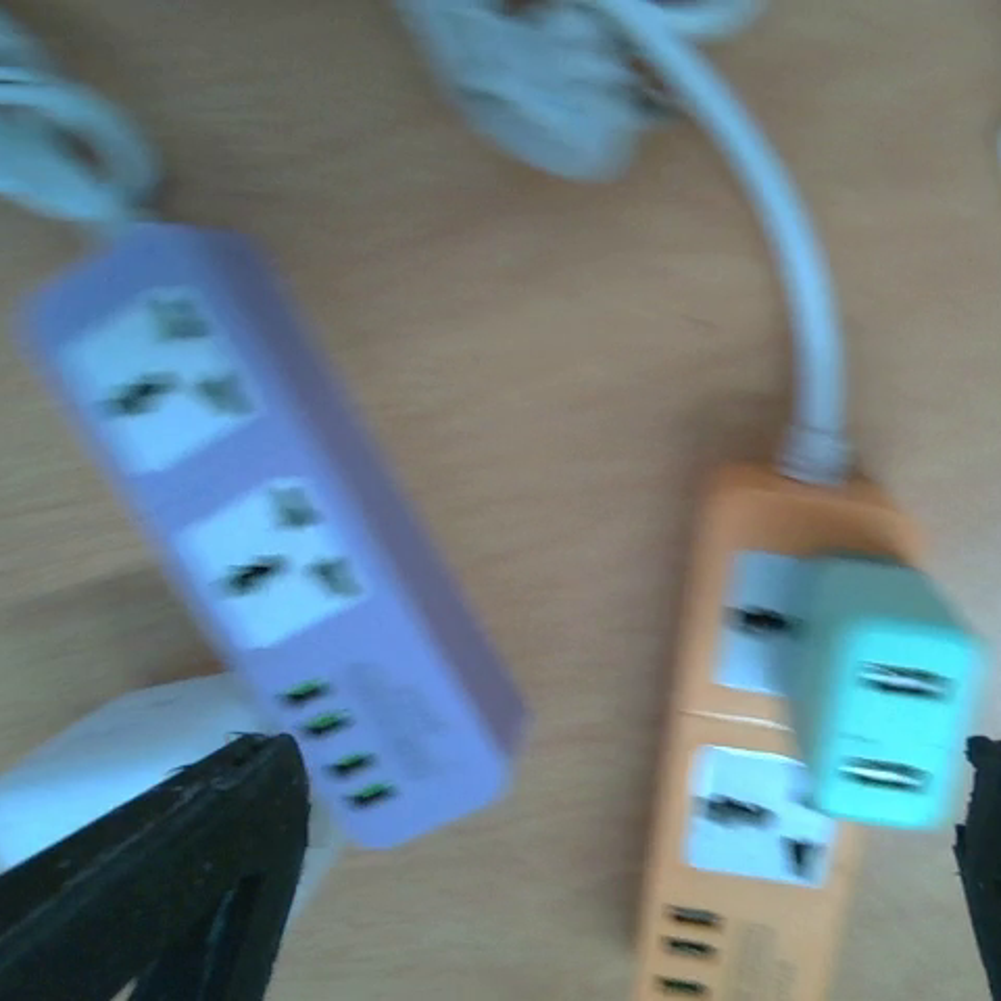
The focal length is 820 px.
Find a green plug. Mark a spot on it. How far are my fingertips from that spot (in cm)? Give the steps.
Where the fingertips would meet: pixel (628, 783), depth ≈ 9.5 cm
Green plug: pixel (876, 689), depth ≈ 14.1 cm
Ahead = object depth - fingertip depth = 14.1 - 9.5 = 4.6 cm
Right of the fingertips ≈ 4.3 cm
Down from the fingertips ≈ 0.0 cm
Straight-line distance = √(ahead² + right² + down²) = √(4.6² + 4.3² + 0.0²) = 6.3 cm
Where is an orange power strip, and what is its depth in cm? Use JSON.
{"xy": [755, 835], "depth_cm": 19.9}
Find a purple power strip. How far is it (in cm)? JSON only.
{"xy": [255, 522], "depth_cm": 19.3}
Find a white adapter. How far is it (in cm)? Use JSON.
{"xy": [88, 785], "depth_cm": 18.3}
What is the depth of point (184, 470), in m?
0.191
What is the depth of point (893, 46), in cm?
18.7
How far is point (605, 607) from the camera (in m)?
0.222
